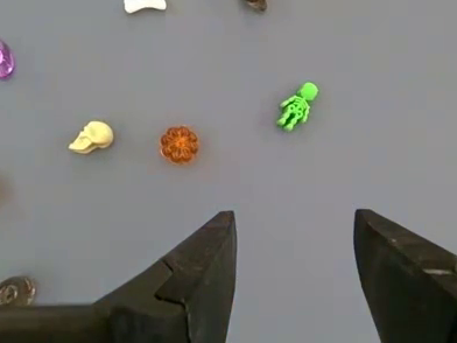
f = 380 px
Suppose the picture were reflected as in a mirror. Where would the ribbed orange pumpkin sit relative to the gripper, left or right?
Right.
If a tool must reach the ribbed orange pumpkin from the side facing the green skeleton, is that left or right, from the camera's view?
Right.
